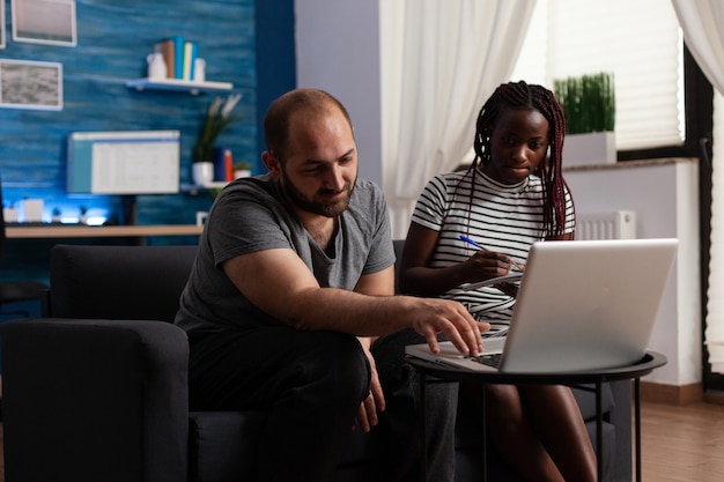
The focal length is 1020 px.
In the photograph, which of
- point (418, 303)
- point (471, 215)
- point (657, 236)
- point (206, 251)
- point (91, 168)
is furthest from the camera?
point (91, 168)

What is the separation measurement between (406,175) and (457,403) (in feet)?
9.78

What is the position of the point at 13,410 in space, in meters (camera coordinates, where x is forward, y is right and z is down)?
(2.28, -0.78, 0.38)

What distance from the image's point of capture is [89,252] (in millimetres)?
2395

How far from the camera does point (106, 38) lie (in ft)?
17.4

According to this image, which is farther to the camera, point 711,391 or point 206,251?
point 711,391

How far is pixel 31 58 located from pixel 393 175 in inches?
74.9

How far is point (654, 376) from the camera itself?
13.5 ft

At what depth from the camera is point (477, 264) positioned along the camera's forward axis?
215 centimetres

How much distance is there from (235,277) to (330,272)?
222mm

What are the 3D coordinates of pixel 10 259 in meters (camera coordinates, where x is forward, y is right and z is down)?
(4.96, -1.71, 0.09)

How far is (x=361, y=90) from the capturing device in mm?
5488

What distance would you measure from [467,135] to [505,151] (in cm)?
236

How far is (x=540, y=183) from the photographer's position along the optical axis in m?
2.57

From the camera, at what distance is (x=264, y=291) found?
1.86 meters

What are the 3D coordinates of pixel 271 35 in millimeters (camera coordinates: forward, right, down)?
(5922, -529, -1199)

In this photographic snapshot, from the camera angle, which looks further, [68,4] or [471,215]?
[68,4]

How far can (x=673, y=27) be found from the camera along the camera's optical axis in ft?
13.6

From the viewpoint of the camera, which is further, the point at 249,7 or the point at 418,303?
the point at 249,7

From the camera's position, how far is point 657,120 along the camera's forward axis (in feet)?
14.0

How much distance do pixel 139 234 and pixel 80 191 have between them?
0.48 m

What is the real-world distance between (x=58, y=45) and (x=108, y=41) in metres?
0.28

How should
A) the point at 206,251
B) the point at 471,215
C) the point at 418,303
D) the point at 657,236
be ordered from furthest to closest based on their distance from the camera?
1. the point at 657,236
2. the point at 471,215
3. the point at 206,251
4. the point at 418,303
